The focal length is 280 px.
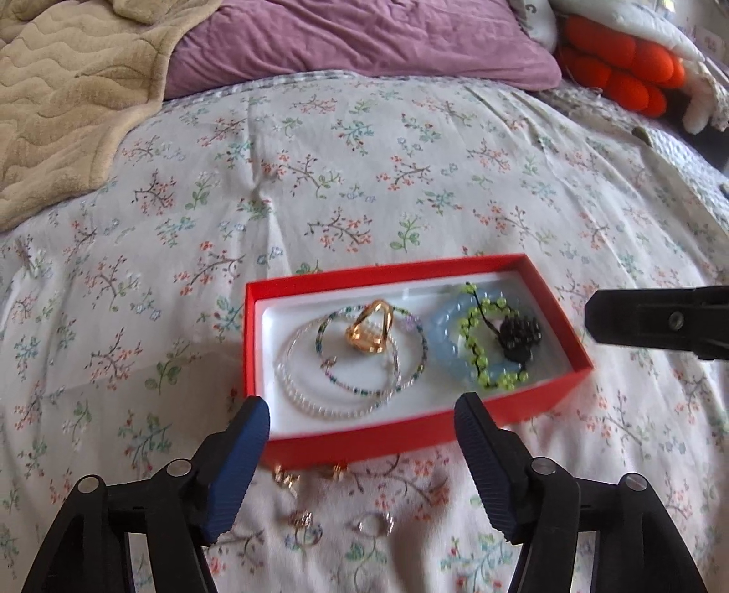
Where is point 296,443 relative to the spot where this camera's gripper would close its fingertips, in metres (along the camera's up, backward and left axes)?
(-0.023, -0.002, 0.029)

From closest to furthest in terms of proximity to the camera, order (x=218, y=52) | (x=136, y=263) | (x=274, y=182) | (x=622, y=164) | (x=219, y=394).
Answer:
(x=219, y=394) < (x=136, y=263) < (x=274, y=182) < (x=622, y=164) < (x=218, y=52)

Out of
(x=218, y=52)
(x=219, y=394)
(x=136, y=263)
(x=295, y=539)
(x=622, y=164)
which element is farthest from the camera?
(x=218, y=52)

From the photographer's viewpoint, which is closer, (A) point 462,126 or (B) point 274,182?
(B) point 274,182

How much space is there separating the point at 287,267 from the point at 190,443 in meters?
0.148

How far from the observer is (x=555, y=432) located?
0.183 metres

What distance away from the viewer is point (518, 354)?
16.9cm

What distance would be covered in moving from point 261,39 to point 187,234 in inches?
16.41

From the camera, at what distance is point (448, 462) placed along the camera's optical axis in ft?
0.574

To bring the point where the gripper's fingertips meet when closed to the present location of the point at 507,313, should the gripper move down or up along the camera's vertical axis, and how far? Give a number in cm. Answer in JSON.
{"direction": "up", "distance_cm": 3.1}

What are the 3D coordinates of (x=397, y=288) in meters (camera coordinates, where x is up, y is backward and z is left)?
(0.011, -0.201, -0.019)

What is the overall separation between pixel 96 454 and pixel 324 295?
196 mm

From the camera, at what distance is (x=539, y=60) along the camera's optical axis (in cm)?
51.1

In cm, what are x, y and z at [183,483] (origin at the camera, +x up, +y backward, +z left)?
(-4.4, -6.6, 4.5)

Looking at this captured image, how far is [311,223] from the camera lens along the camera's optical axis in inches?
11.16

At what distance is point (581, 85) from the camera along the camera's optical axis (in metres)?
0.570

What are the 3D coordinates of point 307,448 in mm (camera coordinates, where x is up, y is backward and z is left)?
(-64, -140, 26)

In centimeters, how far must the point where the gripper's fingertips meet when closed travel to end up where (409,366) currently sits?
5.2

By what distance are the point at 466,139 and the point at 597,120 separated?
0.345 metres

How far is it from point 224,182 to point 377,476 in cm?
30.4

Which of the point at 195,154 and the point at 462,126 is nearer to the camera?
the point at 195,154

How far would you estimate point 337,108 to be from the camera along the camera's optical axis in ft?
1.160

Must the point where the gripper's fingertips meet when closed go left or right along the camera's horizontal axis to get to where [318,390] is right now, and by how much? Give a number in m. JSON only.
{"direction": "left", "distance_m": 0.023}

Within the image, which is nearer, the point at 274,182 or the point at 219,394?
the point at 219,394

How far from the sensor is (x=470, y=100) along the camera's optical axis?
1.310 ft

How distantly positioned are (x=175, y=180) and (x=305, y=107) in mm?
175

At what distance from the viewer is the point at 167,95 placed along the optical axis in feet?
1.438
